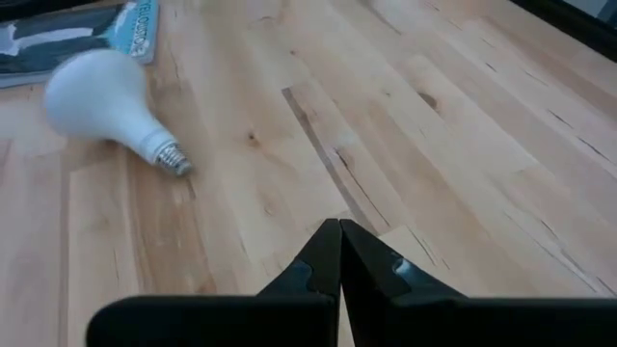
> how far away is pixel 575,137 from the camera in this shot
around 293 mm
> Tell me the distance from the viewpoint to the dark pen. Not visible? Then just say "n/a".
n/a
> I need the actual distance from pixel 548,176 to pixel 95,225, not the on-screen one.
around 389 mm
> Please tell me the depth of the lightbulb as seen from the camera. Not visible? Then just say "n/a".
around 265 mm
